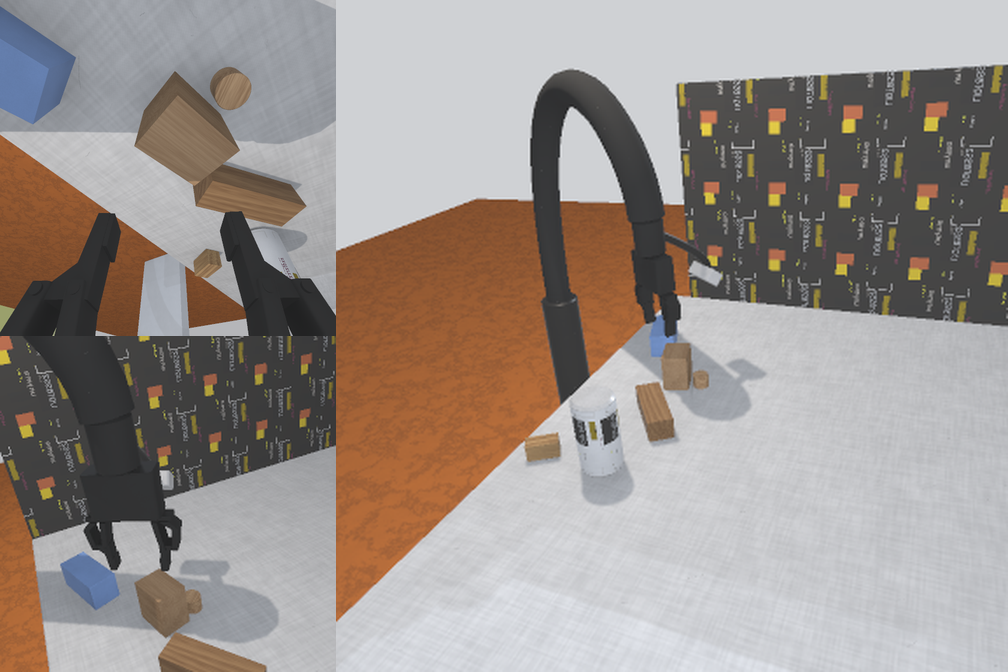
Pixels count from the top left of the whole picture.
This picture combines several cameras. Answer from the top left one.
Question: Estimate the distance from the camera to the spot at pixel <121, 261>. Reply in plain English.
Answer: 2.208 metres or so.

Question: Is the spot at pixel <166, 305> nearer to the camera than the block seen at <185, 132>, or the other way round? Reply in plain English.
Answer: The block seen at <185, 132> is nearer the lens.

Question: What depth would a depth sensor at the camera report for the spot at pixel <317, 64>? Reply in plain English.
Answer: The spot at pixel <317, 64> sits about 0.158 metres away.

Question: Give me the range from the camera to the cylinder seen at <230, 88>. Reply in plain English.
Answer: About 0.147 metres from the camera.

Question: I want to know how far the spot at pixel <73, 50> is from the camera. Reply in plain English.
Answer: Close to 0.153 metres.

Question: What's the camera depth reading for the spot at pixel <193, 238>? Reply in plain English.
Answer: Estimated at 0.325 metres.

